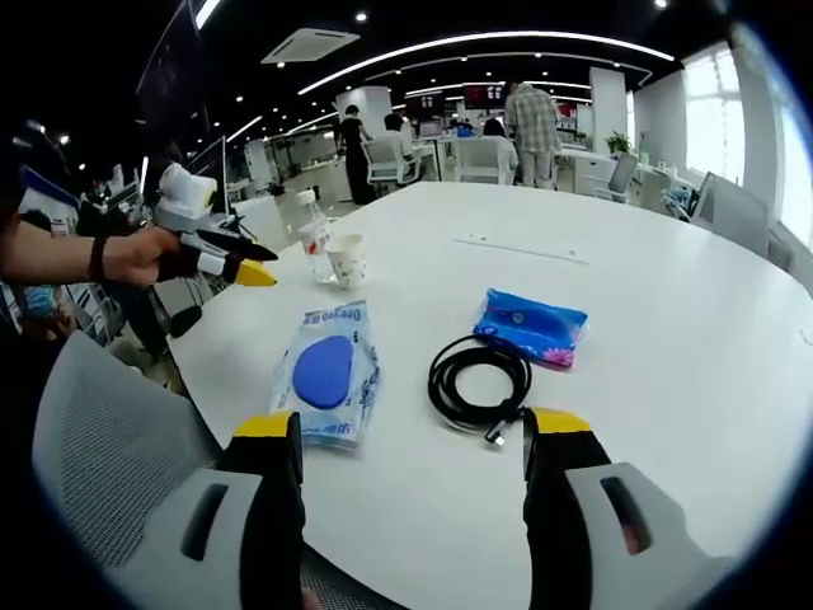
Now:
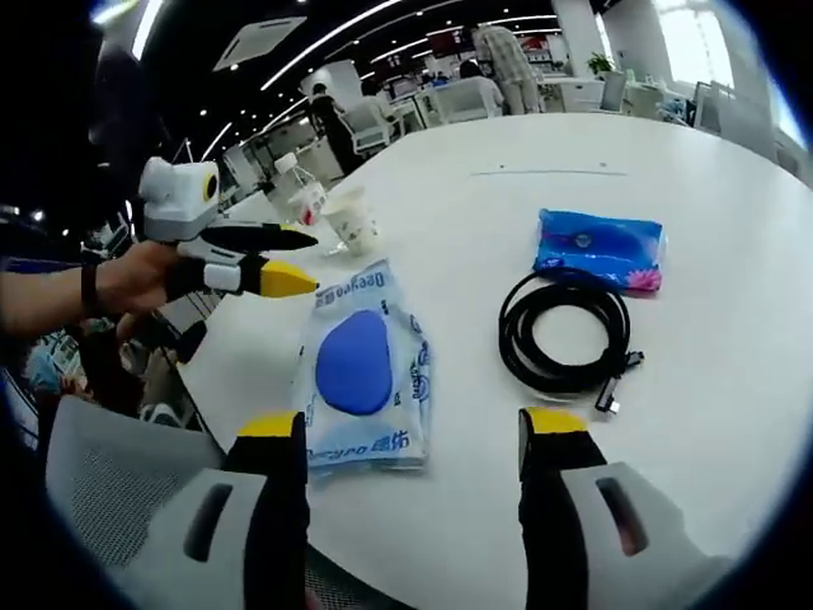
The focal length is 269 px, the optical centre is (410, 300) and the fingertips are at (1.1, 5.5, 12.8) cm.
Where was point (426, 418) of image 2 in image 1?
[366, 418]
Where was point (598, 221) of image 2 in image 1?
[534, 305]
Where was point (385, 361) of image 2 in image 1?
[346, 374]
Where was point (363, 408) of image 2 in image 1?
[323, 404]
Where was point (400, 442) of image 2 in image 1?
[343, 430]
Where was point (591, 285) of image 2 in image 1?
[511, 353]
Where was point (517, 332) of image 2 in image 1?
[444, 376]
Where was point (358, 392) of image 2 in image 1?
[322, 392]
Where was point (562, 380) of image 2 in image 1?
[466, 414]
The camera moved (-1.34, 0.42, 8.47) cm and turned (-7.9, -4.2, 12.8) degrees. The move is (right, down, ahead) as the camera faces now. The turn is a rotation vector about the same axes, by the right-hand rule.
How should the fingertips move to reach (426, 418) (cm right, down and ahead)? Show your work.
In image 1: (366, 418)
Lens distortion: too large to triangulate
Estimated depth ≈ 17.6 cm
Right of the camera ≈ 1.2 cm
Down from the camera ≈ 8.2 cm
From the fingertips = (right, down, depth) − fingertips = (1.2, 8.2, 17.6) − (1.1, 5.5, 12.8) = (0.1, 2.7, 4.8) cm
Between the fingers? no
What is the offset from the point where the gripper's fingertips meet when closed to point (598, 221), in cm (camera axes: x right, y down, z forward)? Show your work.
In image 1: (534, 305)
Lens distortion: too large to triangulate
Estimated depth ≈ 19.6 cm
Right of the camera ≈ 17.5 cm
Down from the camera ≈ -7.3 cm
From the fingertips = (right, down, depth) − fingertips = (17.5, -7.3, 19.6) − (1.1, 5.5, 12.8) = (16.4, -12.8, 6.8) cm
Between the fingers? no
